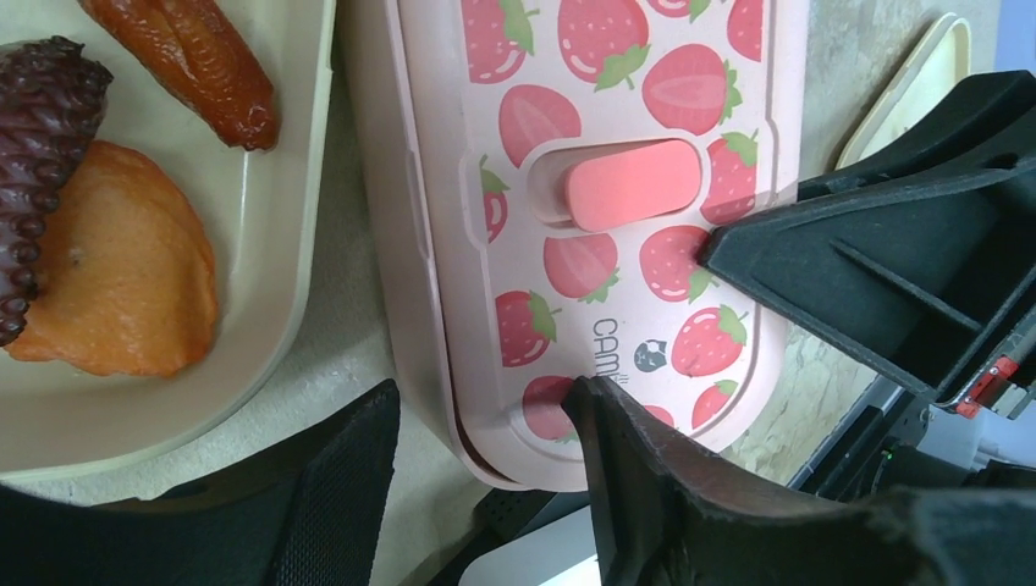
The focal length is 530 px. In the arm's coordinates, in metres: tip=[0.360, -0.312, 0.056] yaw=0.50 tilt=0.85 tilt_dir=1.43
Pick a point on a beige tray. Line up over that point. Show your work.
Beige tray: pixel (84, 424)
Where the gripper would land: (498, 383)
Error right in the image ≈ -0.092 m
Error up in the image ≈ 0.006 m, after correcting for the viewing angle (in raw pixels, the point is below the landing spot)
Image right, in the arm's axes = (cos(yaw), sin(yaw)) = (cos(0.50), sin(0.50)) = (0.878, 0.479)
Image up, in the arm's axes = (-sin(yaw), cos(yaw)) = (-0.479, 0.878)
Move = error right × image right + error up × image up = -0.092 × (0.878, 0.479) + 0.006 × (-0.479, 0.878) = (-0.084, -0.039) m
Goal = tip + move = (0.360, -0.312) + (-0.084, -0.039) = (0.276, -0.351) m
Distance to move = √((-0.084)² + (-0.039)²) = 0.093 m
Lined up before moving (within 0.02 m)? 0.093 ≥ 0.02, so no
